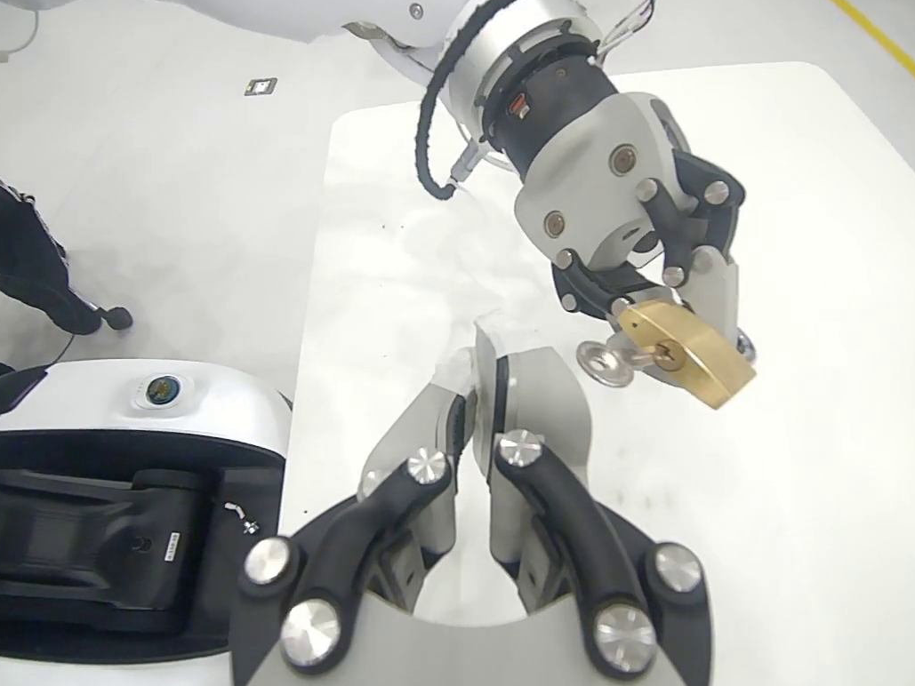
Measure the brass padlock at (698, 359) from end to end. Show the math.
Actual span ~ 4.3 cm
Opposite edges: (642, 302), (733, 394)
Apparent span = sqrt((733 - 642)**2 + (394 - 302)**2) = 129 px
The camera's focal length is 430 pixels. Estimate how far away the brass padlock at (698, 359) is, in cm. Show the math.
Depth = focal length * actual span / apparent span = 430 * 4.3 / 129 = 14.3 cm
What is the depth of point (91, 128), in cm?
214.6
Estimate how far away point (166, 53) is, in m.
2.489
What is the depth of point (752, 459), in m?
0.271
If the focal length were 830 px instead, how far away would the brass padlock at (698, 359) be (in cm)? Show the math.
Depth = focal length * actual span / apparent span = 830 * 4.3 / 129 = 27.7 cm
